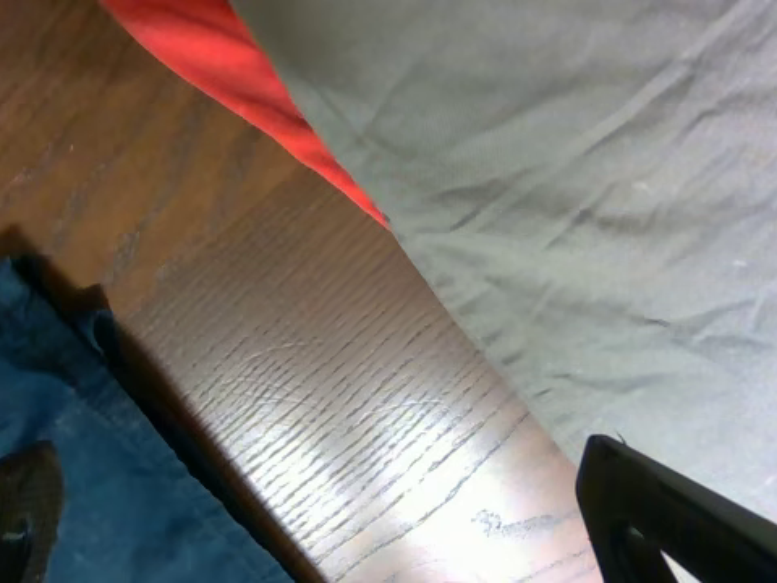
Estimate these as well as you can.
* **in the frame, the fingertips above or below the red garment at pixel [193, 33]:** below
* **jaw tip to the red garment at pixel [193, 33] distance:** 6 inches
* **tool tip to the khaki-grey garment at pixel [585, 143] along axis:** 5 inches
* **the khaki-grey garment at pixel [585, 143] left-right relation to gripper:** right
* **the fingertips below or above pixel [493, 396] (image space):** below
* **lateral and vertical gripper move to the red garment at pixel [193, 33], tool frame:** 2 inches to the left, 3 inches up
